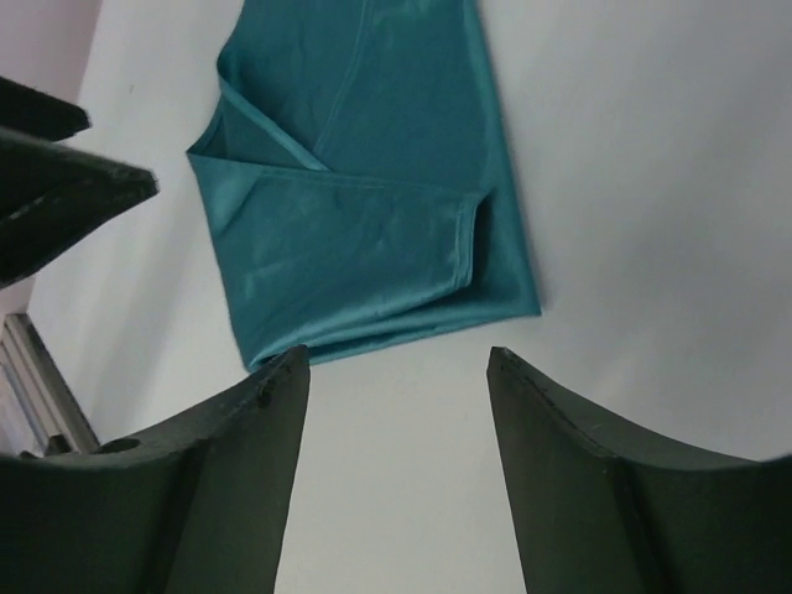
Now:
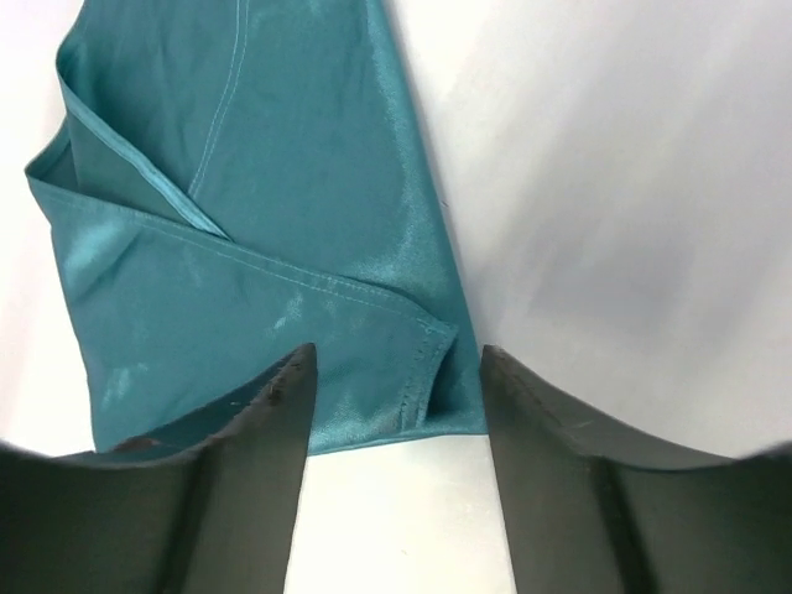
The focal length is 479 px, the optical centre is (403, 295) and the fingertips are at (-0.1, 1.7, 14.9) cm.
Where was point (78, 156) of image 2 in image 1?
[226, 129]
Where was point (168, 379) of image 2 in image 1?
[283, 283]
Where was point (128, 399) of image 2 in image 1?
[252, 298]
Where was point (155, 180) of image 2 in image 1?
[281, 138]
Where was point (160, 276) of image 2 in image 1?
[274, 207]
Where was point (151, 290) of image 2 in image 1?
[268, 218]
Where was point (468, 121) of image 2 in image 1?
[538, 90]
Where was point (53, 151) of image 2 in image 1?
[209, 133]
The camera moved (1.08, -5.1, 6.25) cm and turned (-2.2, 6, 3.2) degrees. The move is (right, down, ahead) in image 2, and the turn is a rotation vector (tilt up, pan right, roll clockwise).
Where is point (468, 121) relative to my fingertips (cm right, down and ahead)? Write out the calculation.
In image 1: (538, 90)
Lens distortion: small
Corrected for the turn = (538, 90) rotated by (2.2, -6, -3.2) degrees = (475, 67)
Shift in y = 67 − 121 = -54 px
Pixels from centre = 67 − 295 = -228 px
Depth = (focal length × move down − pixels from centre × move ahead) ÷ shift = (479 × (-5.1) − (-228) × 6.25) ÷ (-54) = (-2442.9 − (-1425)) ÷ (-54) = -1017.9 ÷ (-54) = 18.8 cm
Right of the camera = (x − centre x) × depth ÷ focal length = (468 − 403) × 18.8 ÷ 479 = 2.6 cm
Down from the camera = (y − centre y) × depth ÷ focal length = (121 − 295) × 18.8 ÷ 479 = -6.8 cm
Offset = (right, down, depth) − fingertips = (2.6, -6.8, 18.8) − (-0.1, 1.7, 14.9) = (2.7, -8.5, 3.9) cm
Between the fingers? no
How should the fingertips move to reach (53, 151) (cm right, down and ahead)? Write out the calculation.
In image 1: (209, 133)
Lens distortion: small
Corrected for the turn = (209, 133) rotated by (2.2, -6, -3.2) degrees = (134, 117)
Shift in x = 134 − 53 = 81 px
Pixels from centre = 134 − 403 = -269 px
Depth = (focal length × move right − pixels from centre × move ahead) ÷ shift = (479 × 1.08 − (-269) × 6.25) ÷ 81 = (517.32 − (-1681.25)) ÷ 81 = 2198.57 ÷ 81 = 27.1 cm
Right of the camera ≈ -20.1 cm
Down from the camera ≈ -8.3 cm
Offset = (right, down, depth) − fingertips = (-20.1, -8.3, 27.1) − (-0.1, 1.7, 14.9) = (-20.0, -10.0, 12.2) cm
Between the fingers? no
